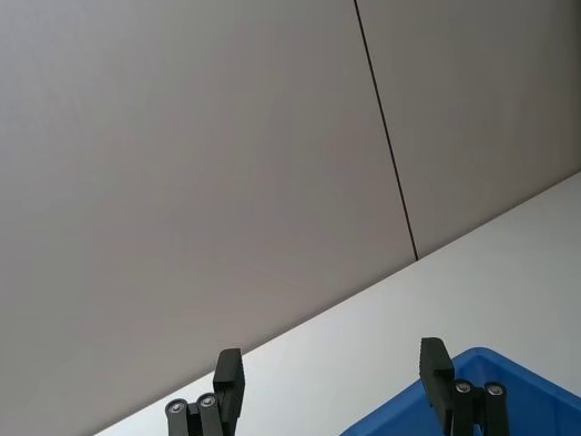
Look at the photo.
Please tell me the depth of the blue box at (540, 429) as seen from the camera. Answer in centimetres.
29.9
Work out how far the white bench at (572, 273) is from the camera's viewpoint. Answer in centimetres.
50.5
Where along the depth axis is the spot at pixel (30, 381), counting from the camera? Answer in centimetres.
46.4
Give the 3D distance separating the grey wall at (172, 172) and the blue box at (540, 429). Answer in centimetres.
41.3
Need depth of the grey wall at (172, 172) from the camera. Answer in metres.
0.491
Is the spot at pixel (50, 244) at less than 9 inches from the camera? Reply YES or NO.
NO
